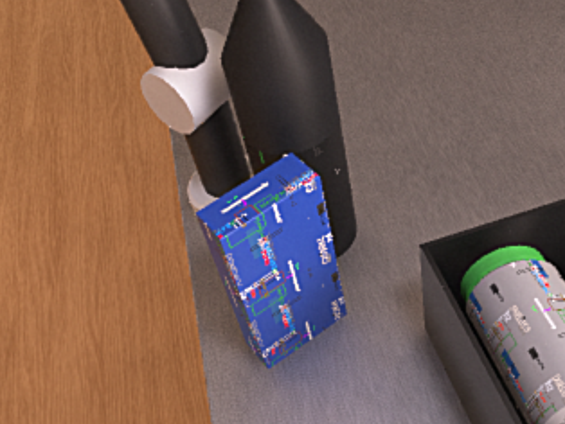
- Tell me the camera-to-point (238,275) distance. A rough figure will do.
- 57 centimetres
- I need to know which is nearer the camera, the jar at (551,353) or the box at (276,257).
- the jar
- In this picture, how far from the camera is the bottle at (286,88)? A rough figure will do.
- 58 centimetres
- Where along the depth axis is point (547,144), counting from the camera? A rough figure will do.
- 80 centimetres
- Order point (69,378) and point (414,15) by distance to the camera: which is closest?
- point (414,15)
